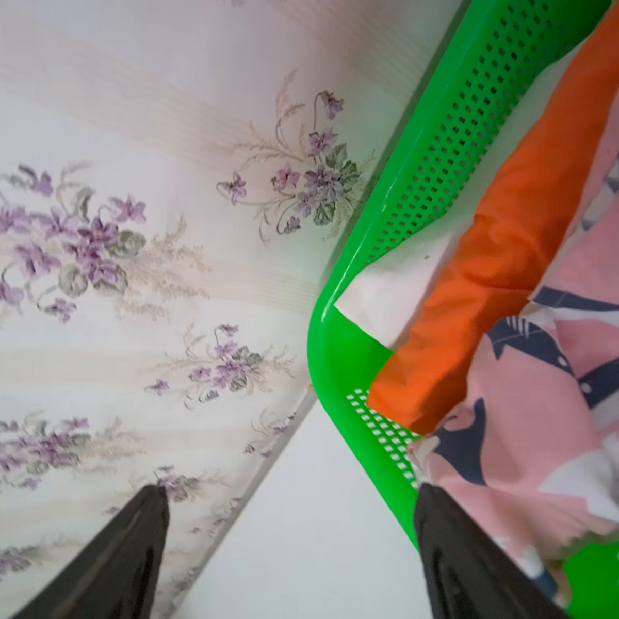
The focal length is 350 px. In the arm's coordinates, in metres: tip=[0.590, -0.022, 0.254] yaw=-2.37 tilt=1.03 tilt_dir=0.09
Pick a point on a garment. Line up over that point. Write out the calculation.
Garment: at (614, 418)
Spot straight below the gripper: (487, 437)
Error right in the image ≈ 0.044 m
Error up in the image ≈ 0.013 m
Image right, in the arm's axes = (cos(yaw), sin(yaw)) = (cos(-2.37), sin(-2.37)) = (-0.717, -0.697)
Image up, in the arm's axes = (-sin(yaw), cos(yaw)) = (0.697, -0.717)
Move = error right · image right + error up · image up = 0.044 · (-0.717, -0.697) + 0.013 · (0.697, -0.717) = (-0.022, -0.040) m
Target = tip + move = (0.590, -0.022) + (-0.022, -0.040) = (0.568, -0.062) m
Distance to move = √((-0.022)² + (-0.040)²) = 0.046 m
Lined up before the move (within 0.02 m)? 0.046 ≥ 0.02, so no
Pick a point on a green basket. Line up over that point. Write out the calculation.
Green basket: at (473, 78)
Spot straight below the gripper: (487, 437)
Error right in the image ≈ -0.015 m
Error up in the image ≈ 0.211 m
Image right, in the arm's axes = (cos(yaw), sin(yaw)) = (cos(-2.37), sin(-2.37)) = (-0.717, -0.697)
Image up, in the arm's axes = (-sin(yaw), cos(yaw)) = (0.697, -0.717)
Move = error right · image right + error up · image up = -0.015 · (-0.717, -0.697) + 0.211 · (0.697, -0.717) = (0.158, -0.141) m
Target = tip + move = (0.590, -0.022) + (0.158, -0.141) = (0.748, -0.163) m
Distance to move = √(0.158² + (-0.141)²) = 0.212 m
Lined up before the move (within 0.02 m)? 0.212 ≥ 0.02, so no
